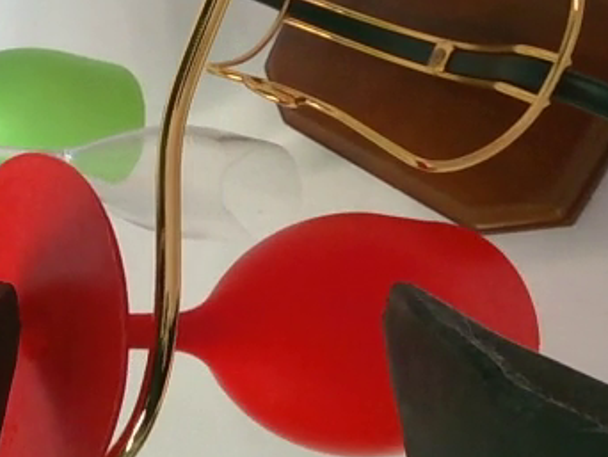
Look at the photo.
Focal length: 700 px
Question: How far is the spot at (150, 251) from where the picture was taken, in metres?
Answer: 0.521 metres

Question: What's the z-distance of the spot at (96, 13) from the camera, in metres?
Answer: 0.586 metres

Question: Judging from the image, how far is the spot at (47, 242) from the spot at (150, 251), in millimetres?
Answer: 393 millimetres

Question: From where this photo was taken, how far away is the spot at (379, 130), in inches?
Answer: 15.7 inches

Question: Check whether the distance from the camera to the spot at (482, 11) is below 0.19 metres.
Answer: No

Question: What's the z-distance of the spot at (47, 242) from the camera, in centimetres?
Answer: 13.4 centimetres

